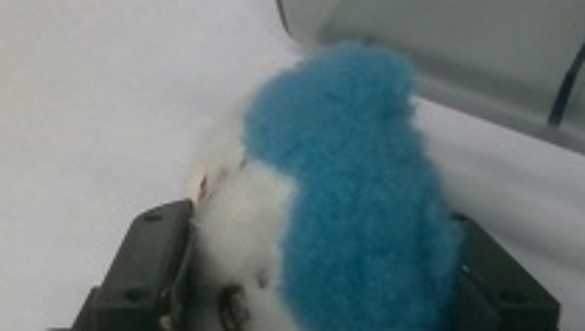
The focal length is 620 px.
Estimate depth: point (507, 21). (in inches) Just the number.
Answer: 4.2
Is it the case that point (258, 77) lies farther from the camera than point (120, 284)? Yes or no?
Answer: Yes.
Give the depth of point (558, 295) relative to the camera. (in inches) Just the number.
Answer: 4.6
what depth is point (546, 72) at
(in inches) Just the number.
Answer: 4.4
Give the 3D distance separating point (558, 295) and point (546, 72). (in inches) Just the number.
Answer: 1.6
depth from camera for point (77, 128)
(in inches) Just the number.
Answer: 6.2
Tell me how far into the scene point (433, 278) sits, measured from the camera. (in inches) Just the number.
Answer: 3.2
